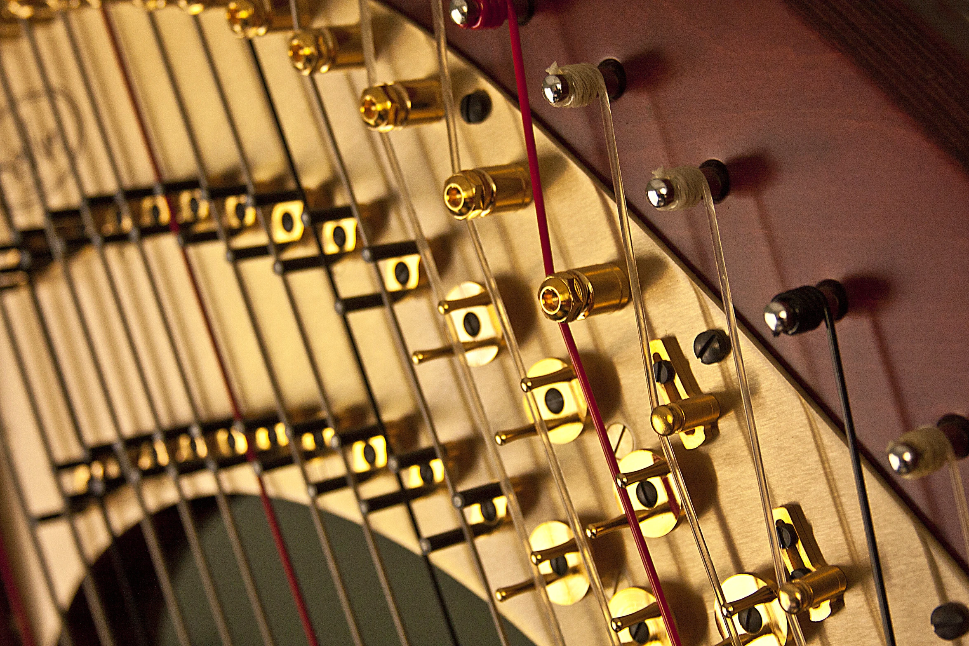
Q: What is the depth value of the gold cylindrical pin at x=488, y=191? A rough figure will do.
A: 0.27 m.
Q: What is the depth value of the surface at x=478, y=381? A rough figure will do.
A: 0.30 m.
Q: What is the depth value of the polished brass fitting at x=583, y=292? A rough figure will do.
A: 0.26 m.
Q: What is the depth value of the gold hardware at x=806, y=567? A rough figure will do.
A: 0.25 m.
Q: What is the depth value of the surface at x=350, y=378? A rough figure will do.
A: 0.33 m.
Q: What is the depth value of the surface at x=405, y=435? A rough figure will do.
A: 0.32 m.
